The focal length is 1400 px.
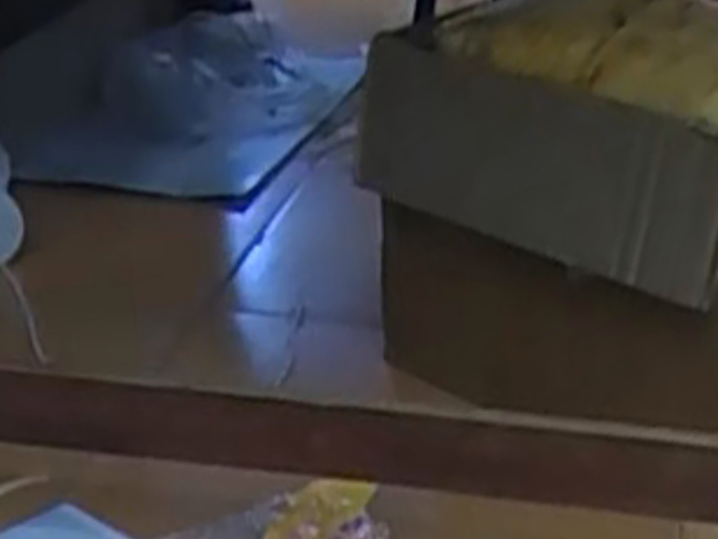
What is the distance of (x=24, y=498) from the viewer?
2.835ft

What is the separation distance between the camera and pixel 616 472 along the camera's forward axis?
625mm

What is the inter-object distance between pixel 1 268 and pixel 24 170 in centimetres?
27.9

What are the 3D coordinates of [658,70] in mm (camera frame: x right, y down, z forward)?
(189, -125, 887)

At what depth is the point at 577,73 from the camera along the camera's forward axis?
93.2 cm

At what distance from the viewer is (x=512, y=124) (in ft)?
3.026

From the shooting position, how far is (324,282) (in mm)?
1170

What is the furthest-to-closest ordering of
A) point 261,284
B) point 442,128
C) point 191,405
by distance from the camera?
point 261,284 > point 442,128 > point 191,405

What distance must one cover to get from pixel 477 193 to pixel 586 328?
11.7 centimetres

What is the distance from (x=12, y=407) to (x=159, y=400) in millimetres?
84

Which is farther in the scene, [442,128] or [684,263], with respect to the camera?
[442,128]

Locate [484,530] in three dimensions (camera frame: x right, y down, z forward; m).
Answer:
(0.079, 0.164, 0.872)

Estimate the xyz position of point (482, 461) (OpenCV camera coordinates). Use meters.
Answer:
(0.056, 0.087, 0.631)

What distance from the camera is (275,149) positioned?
5.466 feet

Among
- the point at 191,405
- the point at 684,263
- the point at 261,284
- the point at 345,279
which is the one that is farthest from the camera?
the point at 261,284

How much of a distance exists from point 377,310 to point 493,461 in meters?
0.484

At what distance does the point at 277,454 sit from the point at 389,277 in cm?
40.2

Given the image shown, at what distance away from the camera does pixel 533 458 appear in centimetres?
62.8

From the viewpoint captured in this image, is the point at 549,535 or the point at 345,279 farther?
the point at 345,279

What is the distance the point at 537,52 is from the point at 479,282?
16.9 centimetres

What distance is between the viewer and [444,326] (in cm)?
104.3

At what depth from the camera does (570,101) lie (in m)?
0.897

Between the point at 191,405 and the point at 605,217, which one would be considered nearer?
the point at 191,405
